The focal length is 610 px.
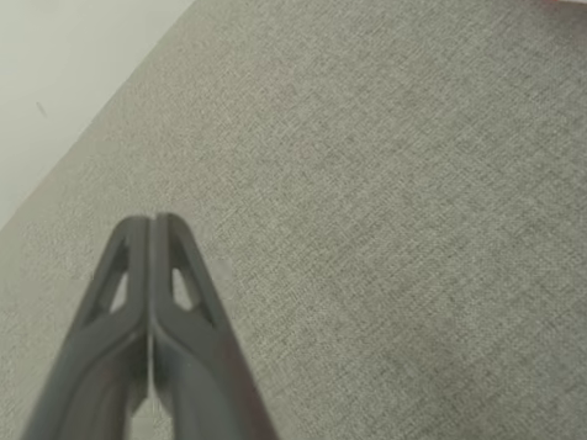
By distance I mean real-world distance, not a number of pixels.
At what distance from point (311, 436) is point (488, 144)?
11.3 centimetres

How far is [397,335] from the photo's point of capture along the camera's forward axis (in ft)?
0.663

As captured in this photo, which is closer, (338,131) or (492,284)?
(492,284)

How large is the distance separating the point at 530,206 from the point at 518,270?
21mm

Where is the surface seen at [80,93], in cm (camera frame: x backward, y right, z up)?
(-59.5, -21.7, 13.2)

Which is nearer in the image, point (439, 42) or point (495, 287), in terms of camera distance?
point (495, 287)

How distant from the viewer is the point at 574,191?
0.192 metres

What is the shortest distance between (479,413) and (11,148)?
0.558 metres

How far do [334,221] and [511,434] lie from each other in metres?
0.099

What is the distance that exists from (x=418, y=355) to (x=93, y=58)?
1.636 feet

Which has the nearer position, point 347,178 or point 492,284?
point 492,284

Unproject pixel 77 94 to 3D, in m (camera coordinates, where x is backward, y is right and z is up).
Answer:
(-0.595, -0.221, 0.131)

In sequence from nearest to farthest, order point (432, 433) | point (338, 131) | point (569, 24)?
1. point (432, 433)
2. point (569, 24)
3. point (338, 131)

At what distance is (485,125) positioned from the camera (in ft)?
0.732

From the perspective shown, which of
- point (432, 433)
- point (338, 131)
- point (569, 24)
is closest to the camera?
point (432, 433)

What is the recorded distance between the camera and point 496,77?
23.0 cm

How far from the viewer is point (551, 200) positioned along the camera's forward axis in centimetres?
19.5

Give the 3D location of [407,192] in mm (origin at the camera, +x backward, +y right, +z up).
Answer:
(-227, 39, 10)

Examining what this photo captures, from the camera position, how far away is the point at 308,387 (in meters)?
0.210

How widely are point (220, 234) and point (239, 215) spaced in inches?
0.53

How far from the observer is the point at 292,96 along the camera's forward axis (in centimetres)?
30.5

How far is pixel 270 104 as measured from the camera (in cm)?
31.4

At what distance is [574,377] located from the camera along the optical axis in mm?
169
